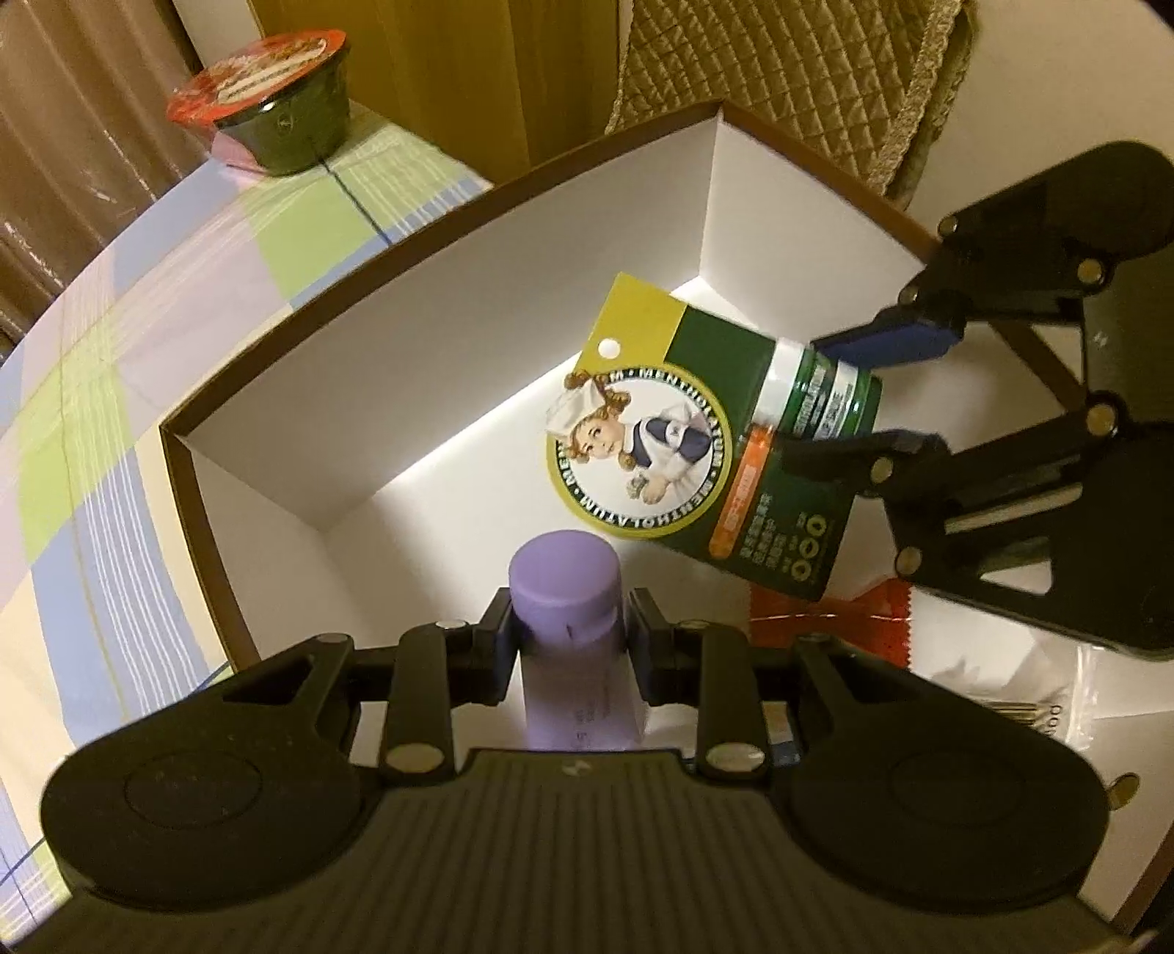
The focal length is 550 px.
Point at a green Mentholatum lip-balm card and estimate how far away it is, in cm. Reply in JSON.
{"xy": [670, 419], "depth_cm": 18.8}
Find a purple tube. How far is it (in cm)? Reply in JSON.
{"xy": [585, 704], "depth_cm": 13.4}
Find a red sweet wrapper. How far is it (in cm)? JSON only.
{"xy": [874, 621], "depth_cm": 18.8}
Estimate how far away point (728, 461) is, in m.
0.182
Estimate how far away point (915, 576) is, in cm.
10.6
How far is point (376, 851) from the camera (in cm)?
4.1
